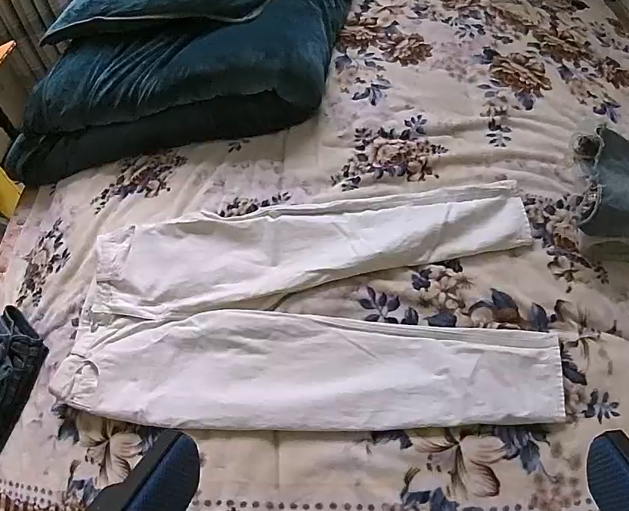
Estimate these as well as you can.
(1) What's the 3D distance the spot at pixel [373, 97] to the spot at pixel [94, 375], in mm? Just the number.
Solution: 870
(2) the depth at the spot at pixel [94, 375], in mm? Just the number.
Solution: 765
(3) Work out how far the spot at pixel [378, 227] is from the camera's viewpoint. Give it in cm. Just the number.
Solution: 87.4
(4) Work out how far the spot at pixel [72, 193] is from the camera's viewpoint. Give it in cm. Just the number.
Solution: 107.7
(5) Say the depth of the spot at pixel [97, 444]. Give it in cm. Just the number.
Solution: 72.7
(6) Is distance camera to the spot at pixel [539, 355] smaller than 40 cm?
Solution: no
